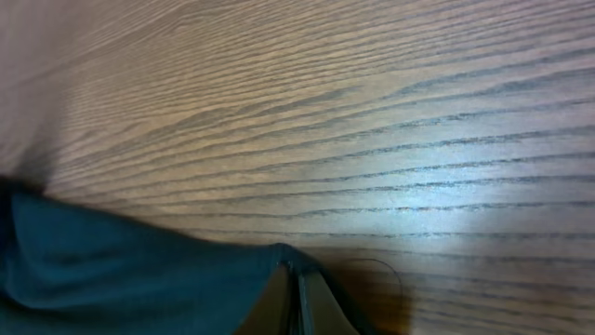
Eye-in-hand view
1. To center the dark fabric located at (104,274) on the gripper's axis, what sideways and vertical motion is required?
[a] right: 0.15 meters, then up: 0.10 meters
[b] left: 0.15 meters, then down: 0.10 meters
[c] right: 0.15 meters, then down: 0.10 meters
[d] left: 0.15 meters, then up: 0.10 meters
b
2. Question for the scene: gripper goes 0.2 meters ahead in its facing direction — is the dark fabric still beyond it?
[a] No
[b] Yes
a
